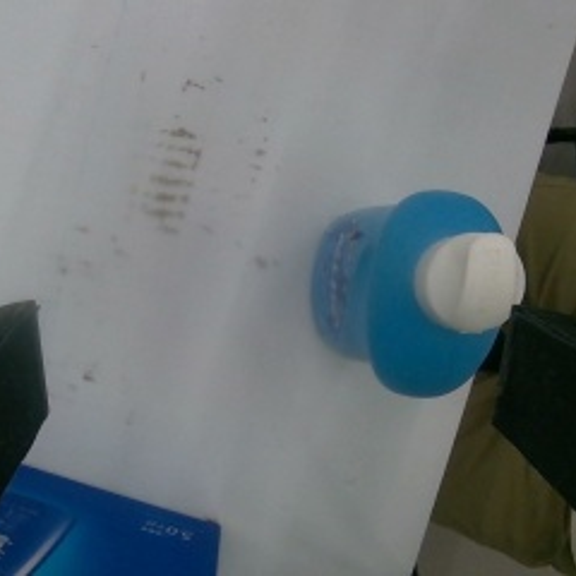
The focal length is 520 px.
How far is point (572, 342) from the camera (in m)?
0.08
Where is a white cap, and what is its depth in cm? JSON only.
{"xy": [469, 282], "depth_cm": 16.3}
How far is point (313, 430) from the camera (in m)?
0.36
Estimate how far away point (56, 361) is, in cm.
36.6
